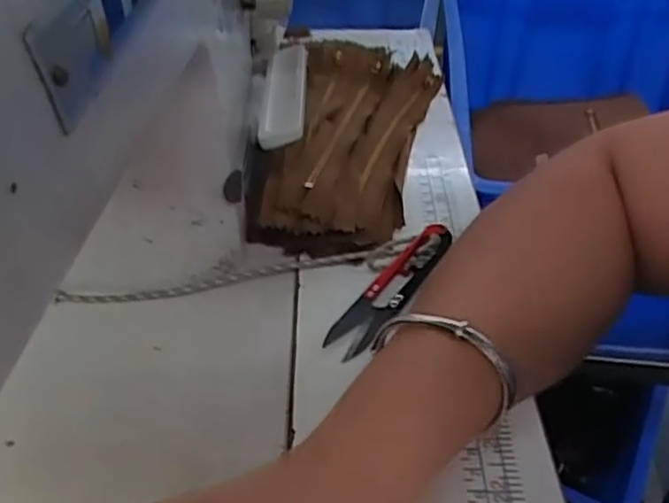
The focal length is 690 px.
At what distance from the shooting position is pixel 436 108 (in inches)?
20.80

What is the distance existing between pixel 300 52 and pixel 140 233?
15.7 centimetres

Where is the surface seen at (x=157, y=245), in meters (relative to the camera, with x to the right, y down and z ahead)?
(-0.089, -0.003, 0.347)

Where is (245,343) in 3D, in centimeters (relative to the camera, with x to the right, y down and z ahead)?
(-4.4, 4.5, 34.2)

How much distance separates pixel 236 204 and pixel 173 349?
0.079m

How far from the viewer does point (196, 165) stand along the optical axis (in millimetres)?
331

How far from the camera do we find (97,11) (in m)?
0.170

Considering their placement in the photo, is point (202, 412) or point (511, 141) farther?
point (511, 141)

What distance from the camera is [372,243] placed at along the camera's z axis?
389 mm

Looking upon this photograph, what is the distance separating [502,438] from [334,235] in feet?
0.472

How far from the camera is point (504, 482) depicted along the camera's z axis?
11.23 inches

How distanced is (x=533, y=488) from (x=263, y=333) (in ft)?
0.474

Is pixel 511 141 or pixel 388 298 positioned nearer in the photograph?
pixel 388 298

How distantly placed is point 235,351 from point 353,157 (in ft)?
0.505

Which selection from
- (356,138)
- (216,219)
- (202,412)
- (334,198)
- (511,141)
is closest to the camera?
(202,412)

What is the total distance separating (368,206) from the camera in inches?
15.88

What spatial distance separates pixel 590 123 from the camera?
0.860 m

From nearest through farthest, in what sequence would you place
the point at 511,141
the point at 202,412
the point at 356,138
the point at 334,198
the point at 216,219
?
the point at 202,412 → the point at 216,219 → the point at 334,198 → the point at 356,138 → the point at 511,141

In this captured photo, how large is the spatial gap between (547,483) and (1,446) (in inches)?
9.12

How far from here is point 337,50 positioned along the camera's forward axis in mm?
493

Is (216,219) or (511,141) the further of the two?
(511,141)

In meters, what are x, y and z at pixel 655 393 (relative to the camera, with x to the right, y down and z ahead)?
(0.365, 0.162, 0.787)

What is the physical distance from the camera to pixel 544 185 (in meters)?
0.337
